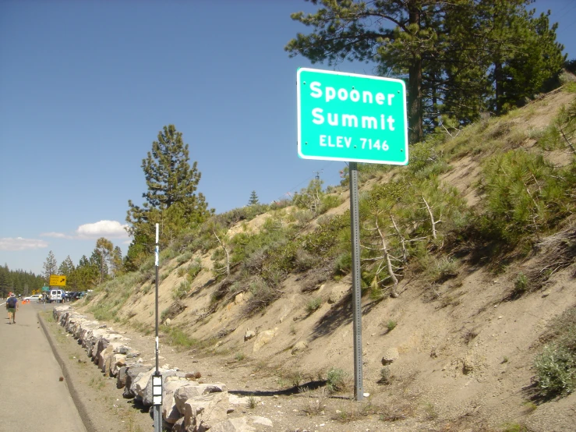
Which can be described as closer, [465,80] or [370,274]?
[370,274]

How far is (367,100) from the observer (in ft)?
19.3

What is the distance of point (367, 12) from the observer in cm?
1875

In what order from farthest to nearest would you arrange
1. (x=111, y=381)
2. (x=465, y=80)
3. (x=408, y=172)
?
(x=465, y=80), (x=408, y=172), (x=111, y=381)

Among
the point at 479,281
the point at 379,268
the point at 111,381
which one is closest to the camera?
the point at 479,281

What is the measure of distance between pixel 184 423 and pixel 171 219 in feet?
105

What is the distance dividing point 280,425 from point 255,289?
8260mm

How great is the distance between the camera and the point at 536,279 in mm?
6172

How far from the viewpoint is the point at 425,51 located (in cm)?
1833

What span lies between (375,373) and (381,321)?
1340 millimetres

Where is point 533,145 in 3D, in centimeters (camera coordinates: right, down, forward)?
(513, -147, 1038)

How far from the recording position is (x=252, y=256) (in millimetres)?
15562

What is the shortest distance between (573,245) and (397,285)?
9.91 feet

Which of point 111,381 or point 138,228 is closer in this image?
point 111,381

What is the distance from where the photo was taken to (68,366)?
13.4 m

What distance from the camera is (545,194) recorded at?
696cm

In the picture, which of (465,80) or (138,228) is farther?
(138,228)

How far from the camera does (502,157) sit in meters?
8.12

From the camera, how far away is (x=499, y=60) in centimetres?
1841

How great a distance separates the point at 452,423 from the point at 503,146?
851 cm

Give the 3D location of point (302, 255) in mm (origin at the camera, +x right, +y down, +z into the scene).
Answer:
(371, 1041, 13156)

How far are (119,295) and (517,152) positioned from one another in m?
27.1

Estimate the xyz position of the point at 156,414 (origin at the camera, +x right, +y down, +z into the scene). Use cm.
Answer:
(-168, 252, 633)
